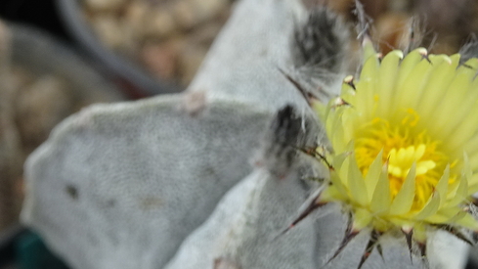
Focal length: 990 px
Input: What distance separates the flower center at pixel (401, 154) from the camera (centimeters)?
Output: 13.6 cm
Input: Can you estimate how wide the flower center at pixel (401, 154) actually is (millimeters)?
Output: 13 mm
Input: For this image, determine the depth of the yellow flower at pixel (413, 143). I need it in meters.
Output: 0.143 m
